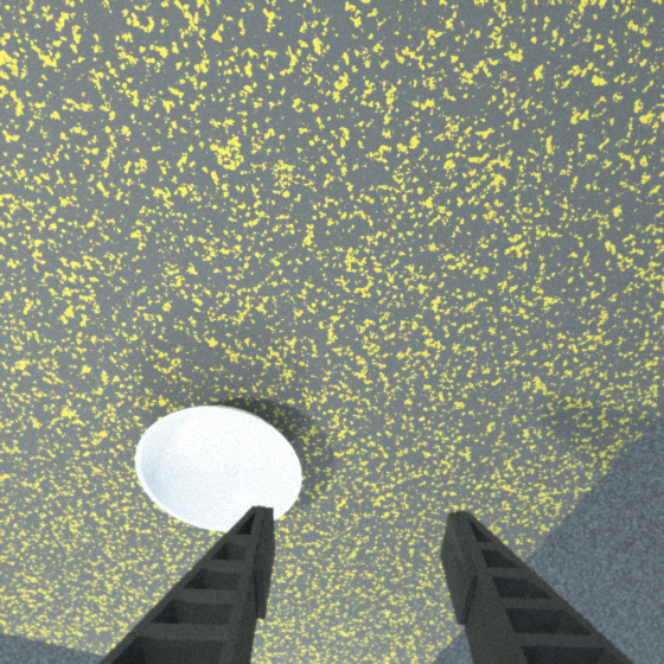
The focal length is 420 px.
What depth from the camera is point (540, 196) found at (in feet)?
0.691

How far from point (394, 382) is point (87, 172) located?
20.2 cm

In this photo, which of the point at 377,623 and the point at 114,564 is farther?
the point at 377,623

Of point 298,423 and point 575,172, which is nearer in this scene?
point 575,172

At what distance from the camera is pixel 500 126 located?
19.7 centimetres

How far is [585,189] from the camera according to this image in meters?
0.209

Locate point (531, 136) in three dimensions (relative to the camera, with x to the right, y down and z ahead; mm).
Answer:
(95, -92, 199)

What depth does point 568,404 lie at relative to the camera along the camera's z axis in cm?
26.7

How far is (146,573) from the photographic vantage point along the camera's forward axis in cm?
34.7

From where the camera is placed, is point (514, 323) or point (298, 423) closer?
point (514, 323)

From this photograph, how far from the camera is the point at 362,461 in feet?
0.952

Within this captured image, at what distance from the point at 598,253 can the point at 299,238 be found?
0.159 metres

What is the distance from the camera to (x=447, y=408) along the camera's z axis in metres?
0.269

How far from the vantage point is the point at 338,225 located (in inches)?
8.61

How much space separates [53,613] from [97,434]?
0.730ft

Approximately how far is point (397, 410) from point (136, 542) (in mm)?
235

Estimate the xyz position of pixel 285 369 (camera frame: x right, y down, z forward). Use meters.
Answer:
(-0.029, 0.023, 0.258)

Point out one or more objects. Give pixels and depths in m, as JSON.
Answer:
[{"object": "bowl", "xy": [217, 466], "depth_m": 0.288}]
